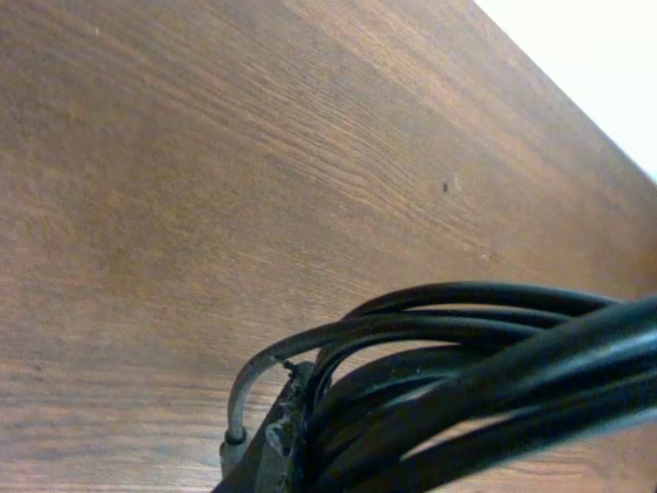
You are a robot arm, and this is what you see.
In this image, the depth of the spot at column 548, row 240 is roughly 0.453 metres.
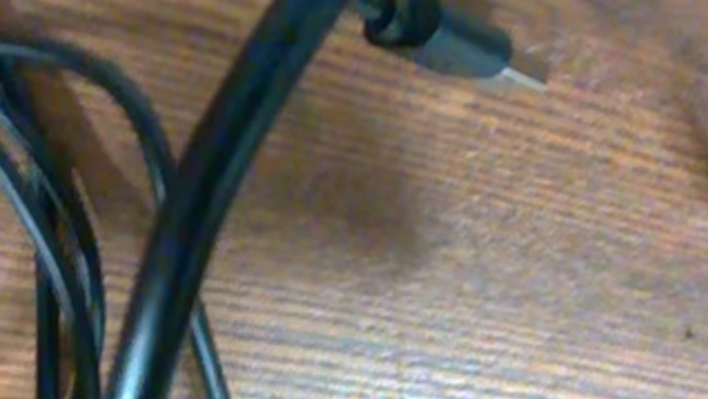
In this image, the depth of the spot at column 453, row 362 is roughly 0.130 metres.
